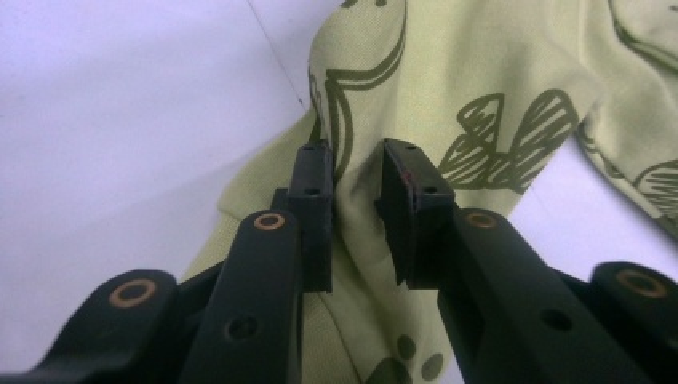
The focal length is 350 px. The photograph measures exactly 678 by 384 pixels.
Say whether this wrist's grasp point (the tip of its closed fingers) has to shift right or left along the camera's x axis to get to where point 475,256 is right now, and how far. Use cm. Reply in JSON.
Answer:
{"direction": "right", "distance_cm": 1.9}

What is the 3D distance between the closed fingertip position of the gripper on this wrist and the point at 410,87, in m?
0.033

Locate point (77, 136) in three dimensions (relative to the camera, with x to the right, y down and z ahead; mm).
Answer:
(-77, -16, 102)

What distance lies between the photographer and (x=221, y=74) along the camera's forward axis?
110mm

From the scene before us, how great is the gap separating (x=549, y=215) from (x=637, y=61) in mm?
64

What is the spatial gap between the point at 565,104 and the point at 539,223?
41 millimetres

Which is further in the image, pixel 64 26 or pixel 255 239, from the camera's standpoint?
pixel 64 26

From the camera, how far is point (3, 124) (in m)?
0.099

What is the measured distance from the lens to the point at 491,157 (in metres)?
0.110

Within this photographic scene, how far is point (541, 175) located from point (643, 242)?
0.048 metres

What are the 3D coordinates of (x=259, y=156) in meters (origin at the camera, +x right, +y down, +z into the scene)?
(-0.025, -0.011, 0.108)

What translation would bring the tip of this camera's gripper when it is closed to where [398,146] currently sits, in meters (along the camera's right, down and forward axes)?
(0.011, -0.008, -0.016)

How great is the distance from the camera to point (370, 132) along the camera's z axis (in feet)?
0.305

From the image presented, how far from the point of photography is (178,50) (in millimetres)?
109

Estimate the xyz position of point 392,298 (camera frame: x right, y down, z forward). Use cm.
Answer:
(1.4, 2.9, 9.5)

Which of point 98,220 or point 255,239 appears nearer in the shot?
point 255,239

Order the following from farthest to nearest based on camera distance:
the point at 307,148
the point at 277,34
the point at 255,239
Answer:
1. the point at 277,34
2. the point at 307,148
3. the point at 255,239

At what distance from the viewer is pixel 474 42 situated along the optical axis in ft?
0.357

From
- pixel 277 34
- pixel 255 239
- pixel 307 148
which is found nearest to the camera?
pixel 255 239

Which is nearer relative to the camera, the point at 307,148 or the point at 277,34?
the point at 307,148

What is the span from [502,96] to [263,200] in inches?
3.16

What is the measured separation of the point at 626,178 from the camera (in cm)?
12.9

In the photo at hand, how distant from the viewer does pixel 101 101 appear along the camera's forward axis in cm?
10.4

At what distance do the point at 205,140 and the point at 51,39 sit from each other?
5.3 cm

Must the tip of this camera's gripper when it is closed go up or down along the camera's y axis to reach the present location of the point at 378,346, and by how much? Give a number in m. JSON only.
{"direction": "down", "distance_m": 0.047}

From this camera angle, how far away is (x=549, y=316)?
0.168 ft
